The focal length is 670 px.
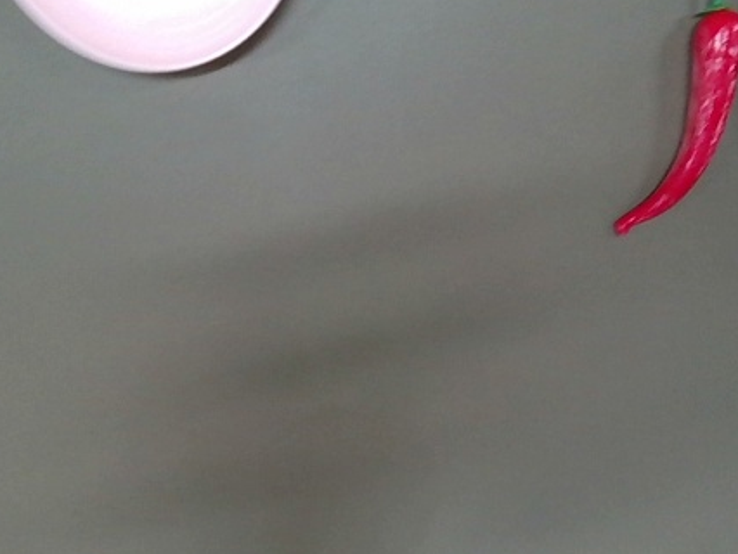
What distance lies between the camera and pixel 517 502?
1.877ft

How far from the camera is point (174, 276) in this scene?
1.646ft

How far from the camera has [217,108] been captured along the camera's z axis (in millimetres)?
474

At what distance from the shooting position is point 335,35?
46.6cm

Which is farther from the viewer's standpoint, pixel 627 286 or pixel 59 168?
pixel 627 286

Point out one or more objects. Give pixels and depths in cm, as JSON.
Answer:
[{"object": "red chili pepper", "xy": [707, 106], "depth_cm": 47.4}]

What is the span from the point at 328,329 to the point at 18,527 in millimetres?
321

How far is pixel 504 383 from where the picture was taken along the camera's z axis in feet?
1.776

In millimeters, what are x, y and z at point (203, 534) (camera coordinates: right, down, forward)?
(-144, 223, 563)

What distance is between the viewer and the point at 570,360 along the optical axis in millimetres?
539

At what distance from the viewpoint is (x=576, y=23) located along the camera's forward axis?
47.4 cm

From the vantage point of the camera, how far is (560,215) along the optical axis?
50.8cm

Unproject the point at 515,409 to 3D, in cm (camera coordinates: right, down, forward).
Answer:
(12.1, 11.0, 54.8)

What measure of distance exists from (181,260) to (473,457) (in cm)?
28.7

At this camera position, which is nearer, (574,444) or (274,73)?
(274,73)

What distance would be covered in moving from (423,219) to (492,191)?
5.4cm

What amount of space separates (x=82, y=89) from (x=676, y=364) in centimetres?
49.6

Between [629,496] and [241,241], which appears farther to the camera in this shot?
[629,496]
